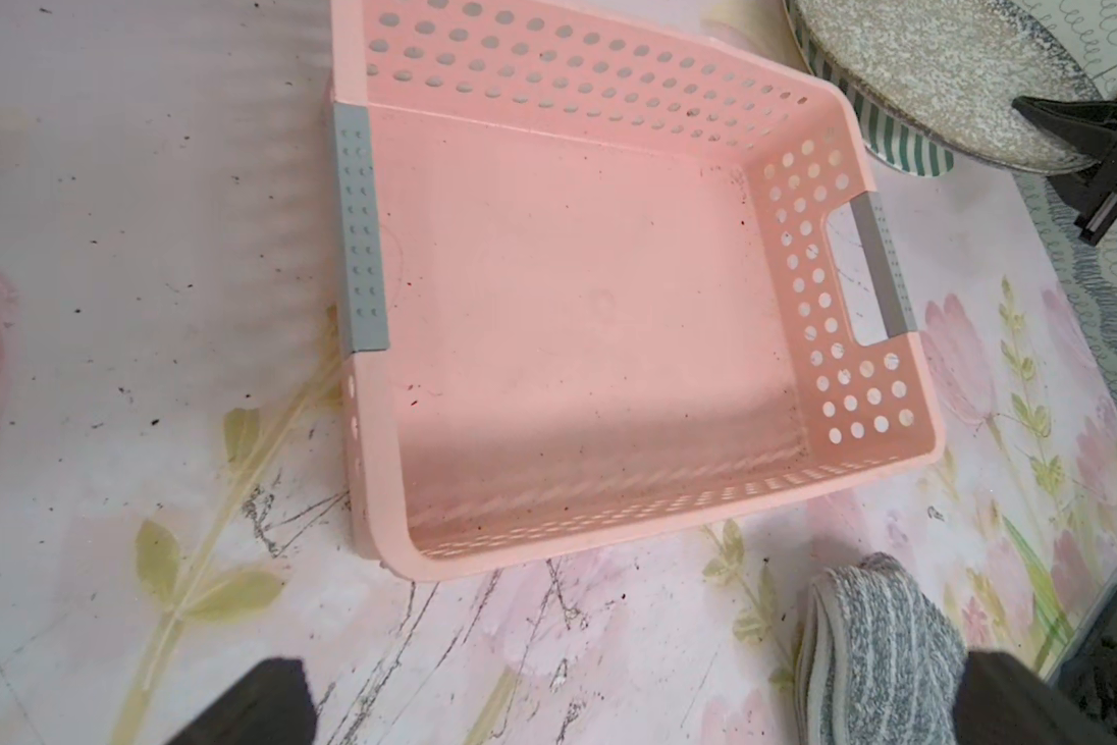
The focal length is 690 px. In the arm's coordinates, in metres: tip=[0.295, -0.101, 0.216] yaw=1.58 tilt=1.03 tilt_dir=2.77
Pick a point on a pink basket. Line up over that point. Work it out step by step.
Pink basket: pixel (617, 376)
Going straight down, the gripper lands at: (342, 673)
Error right in the picture ~ 0.110 m
Error up in the picture ~ 0.127 m
Picture right, in the arm's axes = (cos(yaw), sin(yaw)) = (cos(1.58), sin(1.58)) = (-0.009, 1.000)
Picture up, in the arm's axes = (-sin(yaw), cos(yaw)) = (-1.000, -0.009)
Move = error right * picture right + error up * picture up = 0.110 * (-0.009, 1.000) + 0.127 * (-1.000, -0.009) = (-0.128, 0.109) m
Target = tip + move = (0.295, -0.101) + (-0.128, 0.109) = (0.167, 0.008) m
Length of the move = sqrt((-0.128)**2 + 0.109**2) = 0.168 m
Lined up to begin with (within 0.02 m)? 0.168 >= 0.02, so no
